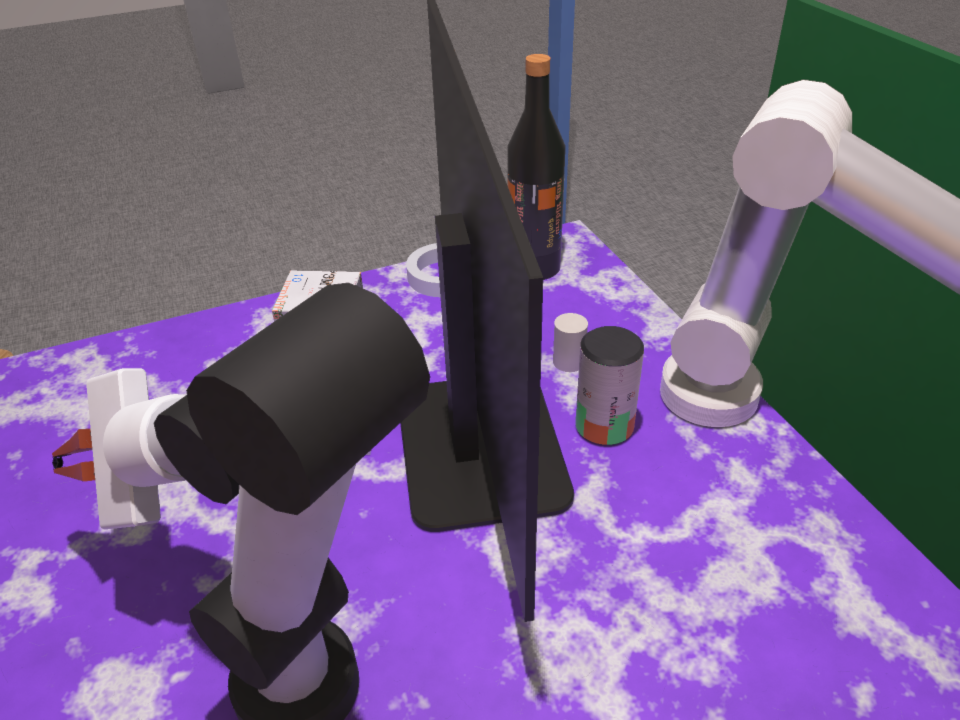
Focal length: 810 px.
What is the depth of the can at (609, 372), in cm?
90.6
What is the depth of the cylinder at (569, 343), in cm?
99.2
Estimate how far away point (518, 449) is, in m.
0.567
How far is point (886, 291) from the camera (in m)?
1.175
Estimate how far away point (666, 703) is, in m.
0.671
